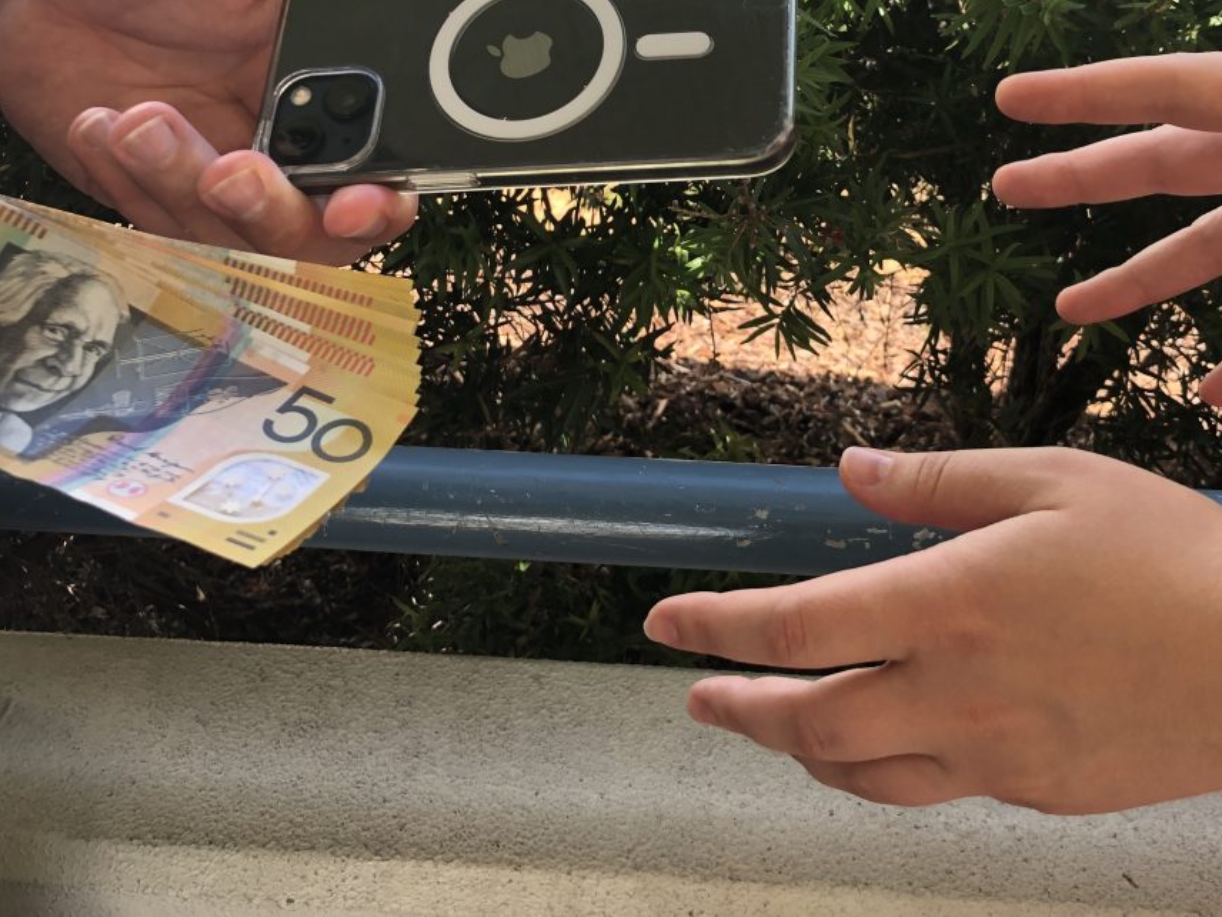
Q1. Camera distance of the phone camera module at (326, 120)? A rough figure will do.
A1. 585 mm

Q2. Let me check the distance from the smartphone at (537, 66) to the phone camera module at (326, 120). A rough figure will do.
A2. 61 mm

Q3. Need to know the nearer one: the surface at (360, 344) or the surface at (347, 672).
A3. the surface at (360, 344)

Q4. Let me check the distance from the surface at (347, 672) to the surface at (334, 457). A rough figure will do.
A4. 224 mm

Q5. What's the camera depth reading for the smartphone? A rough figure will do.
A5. 584 mm

